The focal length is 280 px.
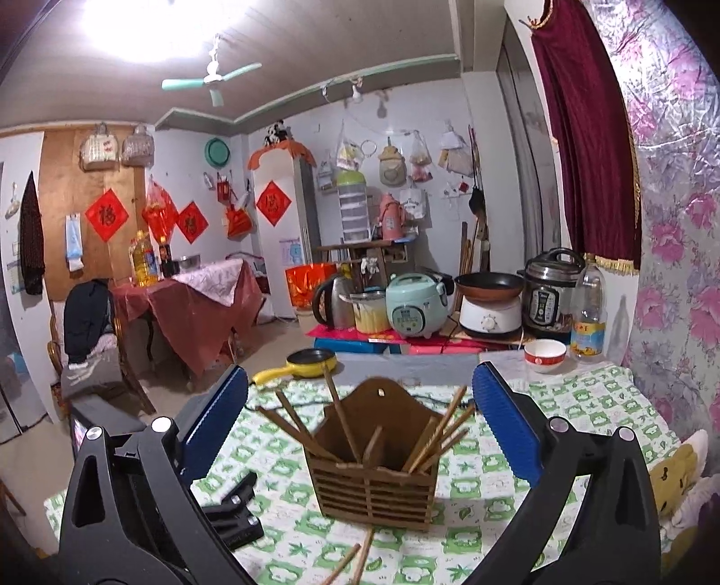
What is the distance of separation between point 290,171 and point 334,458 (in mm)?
2516

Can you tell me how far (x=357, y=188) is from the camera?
216.0cm

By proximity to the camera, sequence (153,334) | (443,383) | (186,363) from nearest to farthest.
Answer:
(443,383) → (186,363) → (153,334)

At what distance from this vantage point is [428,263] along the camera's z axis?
8.177ft

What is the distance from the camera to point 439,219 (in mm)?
2353

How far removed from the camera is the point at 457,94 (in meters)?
1.93

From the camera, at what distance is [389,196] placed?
2.13 m

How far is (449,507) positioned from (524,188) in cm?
226.9

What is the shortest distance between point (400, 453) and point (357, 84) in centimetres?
242.0

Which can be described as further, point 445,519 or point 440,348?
point 440,348

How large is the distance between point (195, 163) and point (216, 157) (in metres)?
0.32

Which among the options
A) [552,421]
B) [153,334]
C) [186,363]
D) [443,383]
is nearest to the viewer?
[552,421]

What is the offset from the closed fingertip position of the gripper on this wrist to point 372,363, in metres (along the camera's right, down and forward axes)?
(0.036, 0.197, 0.705)

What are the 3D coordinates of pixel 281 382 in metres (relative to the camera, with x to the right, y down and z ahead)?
(-0.218, 0.263, 0.718)

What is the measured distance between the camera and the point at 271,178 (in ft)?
7.98

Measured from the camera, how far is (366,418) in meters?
0.30

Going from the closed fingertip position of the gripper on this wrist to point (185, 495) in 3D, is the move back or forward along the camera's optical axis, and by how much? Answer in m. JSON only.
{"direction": "back", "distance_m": 0.088}

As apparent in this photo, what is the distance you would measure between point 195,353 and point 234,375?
5.740ft

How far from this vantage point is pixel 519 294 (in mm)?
805

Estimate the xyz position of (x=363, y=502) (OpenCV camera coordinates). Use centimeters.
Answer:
(0.4, 24.9, 24.9)

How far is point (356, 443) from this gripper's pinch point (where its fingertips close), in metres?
0.23

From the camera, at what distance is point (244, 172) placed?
2868 mm

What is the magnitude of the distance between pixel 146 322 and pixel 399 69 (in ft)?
9.66

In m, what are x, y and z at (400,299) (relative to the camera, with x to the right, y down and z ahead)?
(0.136, 0.041, 0.931)

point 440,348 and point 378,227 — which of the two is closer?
point 440,348

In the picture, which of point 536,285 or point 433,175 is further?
point 433,175

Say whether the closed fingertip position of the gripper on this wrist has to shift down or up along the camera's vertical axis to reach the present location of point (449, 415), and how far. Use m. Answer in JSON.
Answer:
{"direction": "down", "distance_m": 0.078}
